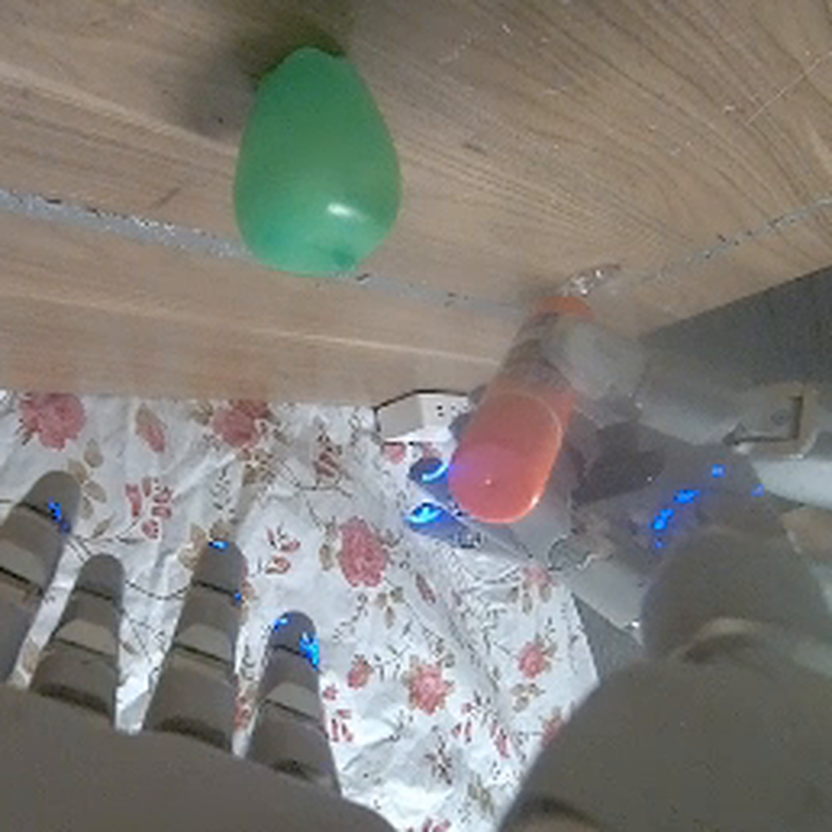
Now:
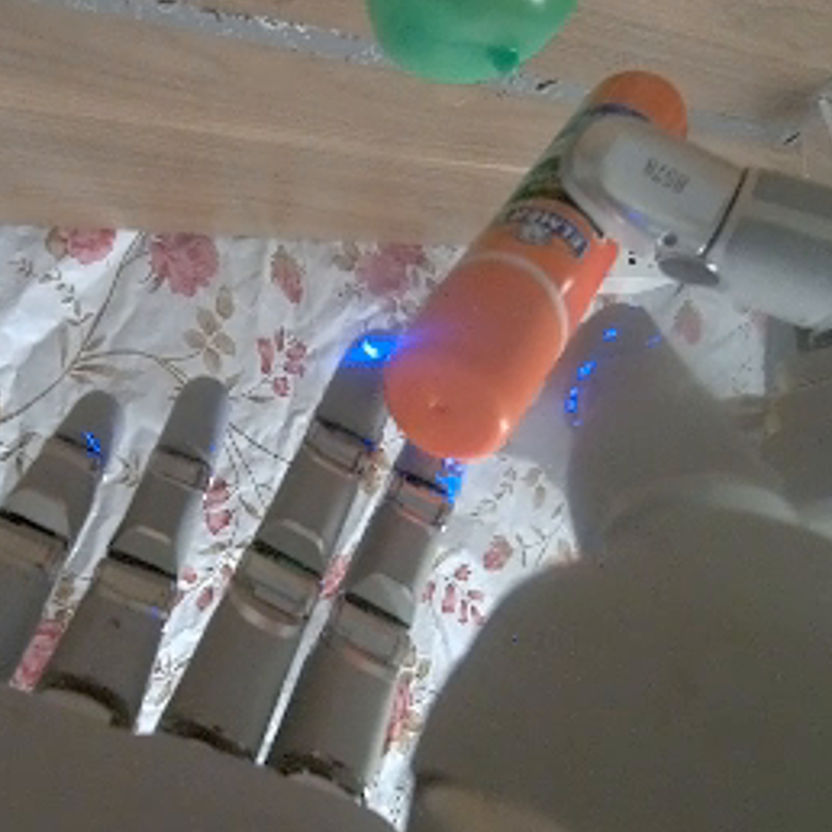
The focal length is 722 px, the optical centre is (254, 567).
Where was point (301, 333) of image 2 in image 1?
[166, 480]
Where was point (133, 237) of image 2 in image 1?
[2, 395]
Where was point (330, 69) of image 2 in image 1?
[191, 259]
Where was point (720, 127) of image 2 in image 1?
[495, 310]
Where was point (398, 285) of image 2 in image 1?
[249, 436]
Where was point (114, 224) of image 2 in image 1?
out of view
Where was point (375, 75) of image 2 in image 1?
[228, 265]
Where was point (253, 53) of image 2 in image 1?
[126, 244]
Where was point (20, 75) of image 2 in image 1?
out of view
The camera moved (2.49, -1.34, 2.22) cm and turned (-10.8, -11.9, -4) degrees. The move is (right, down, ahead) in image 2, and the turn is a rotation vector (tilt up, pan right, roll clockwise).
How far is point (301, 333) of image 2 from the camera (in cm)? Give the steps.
Match in image 1: (166, 480)
Lens distortion: small, but non-square pixels can throw off triangulation
Depth: about 64.5 cm
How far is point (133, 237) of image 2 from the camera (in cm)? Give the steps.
Match in image 1: (2, 395)
Lens distortion: small, but non-square pixels can throw off triangulation
Depth: about 58.3 cm
